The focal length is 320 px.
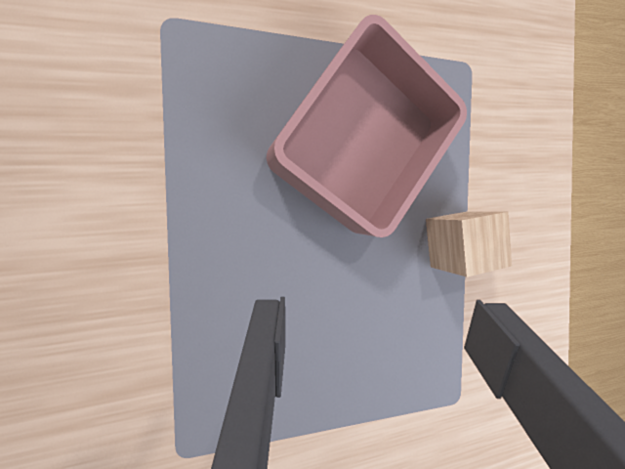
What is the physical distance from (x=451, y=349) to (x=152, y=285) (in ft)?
0.98

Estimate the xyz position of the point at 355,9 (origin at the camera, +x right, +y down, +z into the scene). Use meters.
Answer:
(0.039, -0.200, 0.283)

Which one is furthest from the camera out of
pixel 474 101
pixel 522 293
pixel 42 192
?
pixel 522 293

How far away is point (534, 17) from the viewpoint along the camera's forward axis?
337mm

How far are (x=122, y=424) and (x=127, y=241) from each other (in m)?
0.15

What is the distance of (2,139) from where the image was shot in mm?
220

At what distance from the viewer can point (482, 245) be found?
27.8cm

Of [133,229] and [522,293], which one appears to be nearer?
[133,229]

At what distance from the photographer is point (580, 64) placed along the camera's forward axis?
4.569ft

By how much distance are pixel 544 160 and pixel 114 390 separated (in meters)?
0.47

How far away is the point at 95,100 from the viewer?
23.3 cm

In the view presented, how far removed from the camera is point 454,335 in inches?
13.29

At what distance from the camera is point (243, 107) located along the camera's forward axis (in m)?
0.26

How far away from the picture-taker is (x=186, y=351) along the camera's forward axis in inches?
10.36

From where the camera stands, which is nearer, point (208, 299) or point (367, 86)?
point (208, 299)

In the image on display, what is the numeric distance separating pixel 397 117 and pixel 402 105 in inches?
0.51

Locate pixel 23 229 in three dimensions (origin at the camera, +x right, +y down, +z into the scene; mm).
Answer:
(-206, -4, 227)
